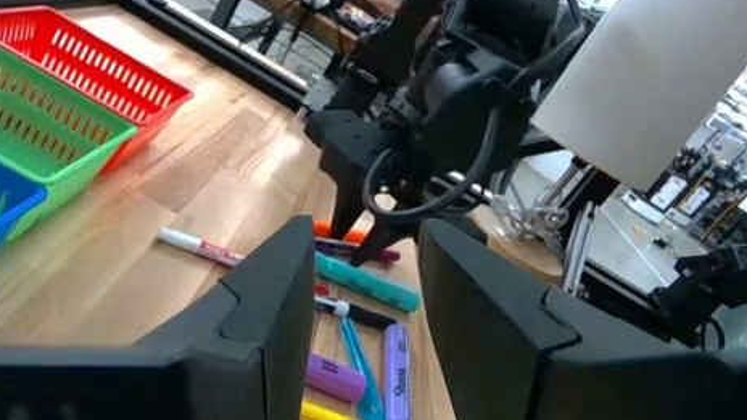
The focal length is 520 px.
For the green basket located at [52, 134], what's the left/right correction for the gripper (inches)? It comes to 8.2 inches left.
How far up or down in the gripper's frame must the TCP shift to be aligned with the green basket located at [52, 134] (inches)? Move the gripper 2.3 inches down.
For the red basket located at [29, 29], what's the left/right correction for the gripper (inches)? It comes to 10.5 inches left.
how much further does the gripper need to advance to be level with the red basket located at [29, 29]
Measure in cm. Around 35.6 centimeters to go.
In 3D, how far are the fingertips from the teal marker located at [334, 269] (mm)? Roughly 341 millimeters.
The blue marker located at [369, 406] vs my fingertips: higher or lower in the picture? The blue marker located at [369, 406] is lower in the picture.
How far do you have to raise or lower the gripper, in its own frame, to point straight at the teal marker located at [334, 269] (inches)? Move the gripper 7.4 inches down.
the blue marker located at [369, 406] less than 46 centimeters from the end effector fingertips yes
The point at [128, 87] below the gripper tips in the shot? No.
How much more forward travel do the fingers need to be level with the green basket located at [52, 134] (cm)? Close to 25.5 centimeters.
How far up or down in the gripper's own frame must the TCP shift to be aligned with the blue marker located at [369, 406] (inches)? Shift 8.1 inches down.
